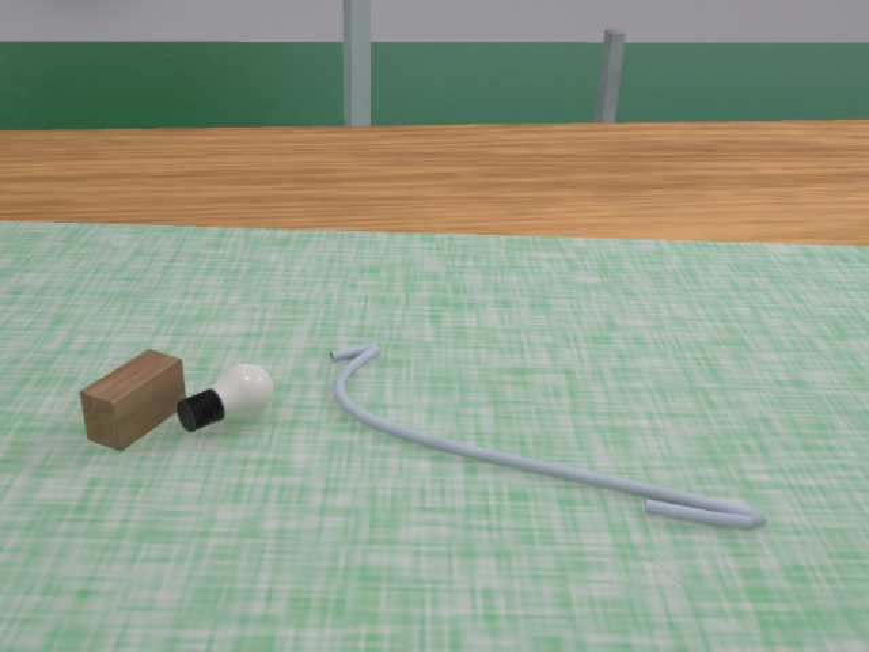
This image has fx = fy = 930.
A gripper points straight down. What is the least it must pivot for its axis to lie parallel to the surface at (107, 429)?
0°
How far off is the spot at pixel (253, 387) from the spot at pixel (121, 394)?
5.1cm
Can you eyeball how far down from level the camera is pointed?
28°
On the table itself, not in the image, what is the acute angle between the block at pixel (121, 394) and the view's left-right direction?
64°
